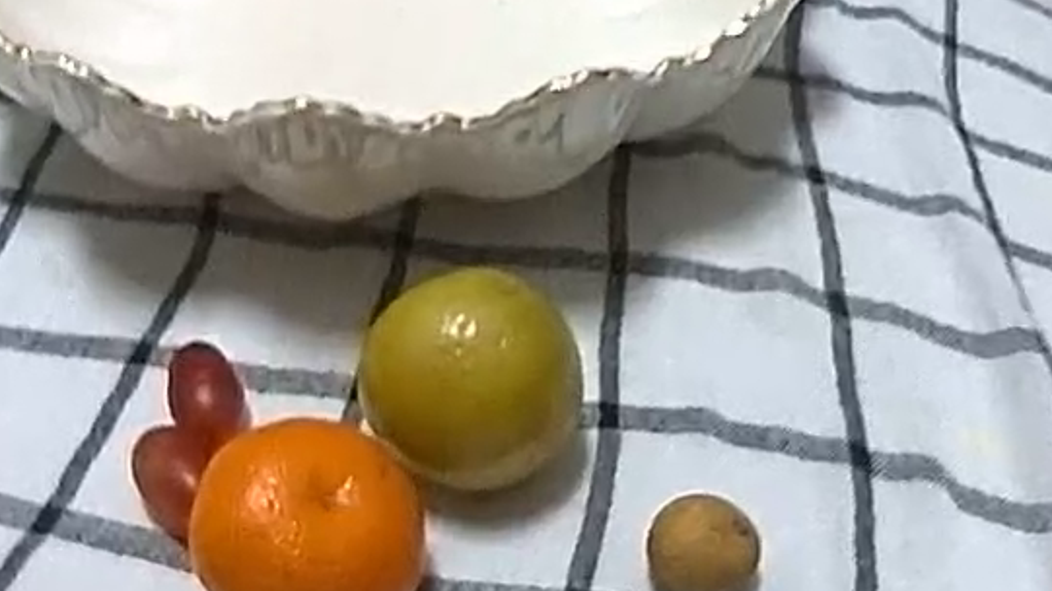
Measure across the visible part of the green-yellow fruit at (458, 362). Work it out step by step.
Real size ≈ 4.6 cm
Opposite edges: (396, 300), (553, 456)
Size in pixels = √((553 - 396)² + (456 - 300)²) = 221 px
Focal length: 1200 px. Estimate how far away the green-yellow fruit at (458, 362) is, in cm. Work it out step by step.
Depth = focal length · real size / size in pixels = 1200 · 4.6 / 221 = 25.0 cm
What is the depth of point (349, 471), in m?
0.223
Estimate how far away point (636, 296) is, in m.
0.309
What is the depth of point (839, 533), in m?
0.254
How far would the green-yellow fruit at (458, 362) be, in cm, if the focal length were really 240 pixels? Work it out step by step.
Depth = focal length · real size / size in pixels = 240 · 4.6 / 221 = 5.0 cm
